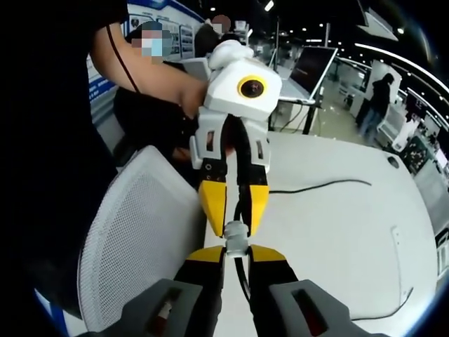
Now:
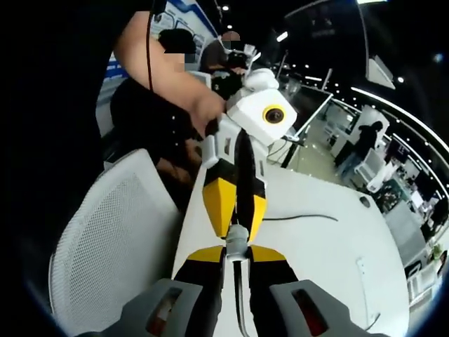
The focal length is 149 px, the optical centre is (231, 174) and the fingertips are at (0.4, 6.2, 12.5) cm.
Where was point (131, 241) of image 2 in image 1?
[157, 236]
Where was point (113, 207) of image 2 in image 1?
[132, 209]
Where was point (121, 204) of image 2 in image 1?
[140, 204]
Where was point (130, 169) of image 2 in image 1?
[141, 168]
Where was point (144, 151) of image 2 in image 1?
[151, 147]
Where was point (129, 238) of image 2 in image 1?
[154, 234]
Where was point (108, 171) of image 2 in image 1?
[119, 176]
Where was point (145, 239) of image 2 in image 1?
[171, 232]
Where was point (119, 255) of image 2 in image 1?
[147, 254]
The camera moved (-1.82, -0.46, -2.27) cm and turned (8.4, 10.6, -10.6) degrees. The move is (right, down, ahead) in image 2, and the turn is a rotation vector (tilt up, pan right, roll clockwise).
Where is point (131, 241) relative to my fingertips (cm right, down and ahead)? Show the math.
In image 1: (157, 236)
Lens distortion: too large to triangulate
Depth by eye ≈ 21.7 cm
Right of the camera ≈ -19.2 cm
Down from the camera ≈ 12.8 cm
Offset = (right, down, depth) − fingertips = (-19.2, 12.8, 21.7) − (0.4, 6.2, 12.5) = (-19.6, 6.6, 9.2) cm
Would the fingertips close on that exact spot? no
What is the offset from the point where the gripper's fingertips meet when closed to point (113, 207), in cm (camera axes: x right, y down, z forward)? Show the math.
In image 1: (132, 209)
Lens distortion: too large to triangulate
Depth by eye ≈ 19.2 cm
Right of the camera ≈ -20.4 cm
Down from the camera ≈ 5.7 cm
Offset = (right, down, depth) − fingertips = (-20.4, 5.7, 19.2) − (0.4, 6.2, 12.5) = (-20.8, -0.5, 6.7) cm
Would the fingertips close on that exact spot? no
